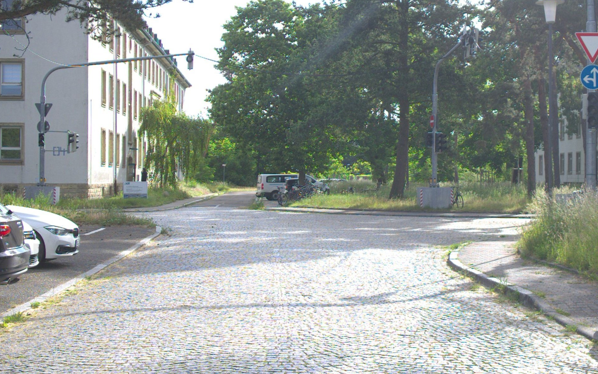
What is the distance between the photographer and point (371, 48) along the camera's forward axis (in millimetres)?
50990

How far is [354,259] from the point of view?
20.7 m

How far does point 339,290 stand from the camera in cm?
1515

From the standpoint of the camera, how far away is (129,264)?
20598 millimetres

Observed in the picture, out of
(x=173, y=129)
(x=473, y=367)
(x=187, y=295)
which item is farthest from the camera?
(x=173, y=129)

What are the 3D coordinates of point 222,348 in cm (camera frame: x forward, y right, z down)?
(963, -68, 143)

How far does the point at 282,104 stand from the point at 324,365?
56401mm

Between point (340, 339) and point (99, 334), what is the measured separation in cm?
243

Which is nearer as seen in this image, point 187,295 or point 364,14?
point 187,295

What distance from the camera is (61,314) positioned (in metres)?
12.9

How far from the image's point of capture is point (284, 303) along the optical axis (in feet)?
43.7

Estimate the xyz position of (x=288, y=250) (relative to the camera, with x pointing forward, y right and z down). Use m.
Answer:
(22.79, -0.23, 1.34)

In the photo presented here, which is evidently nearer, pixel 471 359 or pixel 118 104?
pixel 471 359

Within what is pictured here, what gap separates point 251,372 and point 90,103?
5138cm

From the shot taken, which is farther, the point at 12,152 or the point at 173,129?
the point at 173,129

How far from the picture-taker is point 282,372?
8.54 m

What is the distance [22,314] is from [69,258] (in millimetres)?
5176

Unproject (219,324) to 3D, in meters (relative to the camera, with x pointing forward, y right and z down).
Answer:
(11.38, -0.83, 1.44)

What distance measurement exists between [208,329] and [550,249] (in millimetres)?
9037

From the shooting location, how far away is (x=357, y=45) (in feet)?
173

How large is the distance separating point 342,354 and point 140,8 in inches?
772

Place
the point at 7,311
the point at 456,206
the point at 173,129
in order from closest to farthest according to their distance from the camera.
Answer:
1. the point at 7,311
2. the point at 456,206
3. the point at 173,129

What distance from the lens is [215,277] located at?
16780 millimetres
